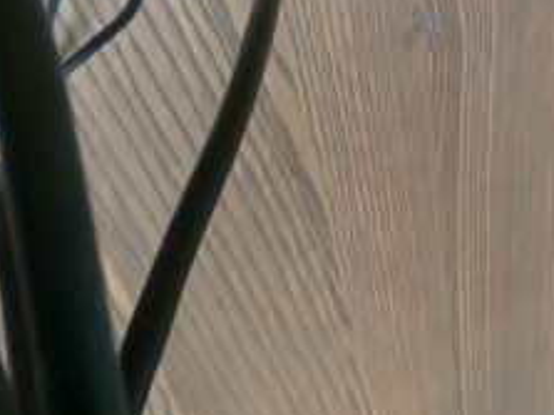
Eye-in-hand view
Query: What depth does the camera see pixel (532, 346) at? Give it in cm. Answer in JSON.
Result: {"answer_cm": 72.5}
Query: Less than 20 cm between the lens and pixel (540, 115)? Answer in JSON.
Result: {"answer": false}
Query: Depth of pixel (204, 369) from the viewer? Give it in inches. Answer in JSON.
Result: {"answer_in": 18.5}
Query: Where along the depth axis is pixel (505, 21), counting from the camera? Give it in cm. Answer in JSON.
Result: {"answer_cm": 48.0}
